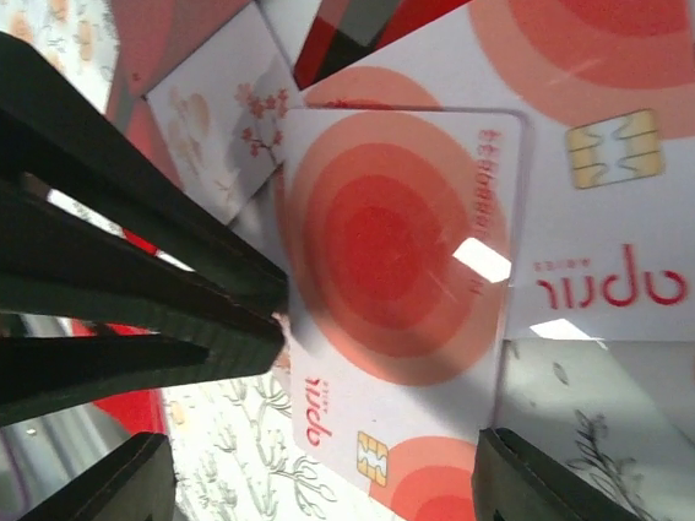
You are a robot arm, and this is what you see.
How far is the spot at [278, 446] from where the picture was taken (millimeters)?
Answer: 146 mm
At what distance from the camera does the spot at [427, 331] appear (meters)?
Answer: 0.101 m
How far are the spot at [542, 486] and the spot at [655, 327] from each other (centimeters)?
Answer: 2.7 cm
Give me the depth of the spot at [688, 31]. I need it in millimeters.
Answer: 66 mm
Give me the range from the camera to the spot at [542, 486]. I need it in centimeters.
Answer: 7.1 cm
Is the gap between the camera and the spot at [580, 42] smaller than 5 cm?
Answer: no
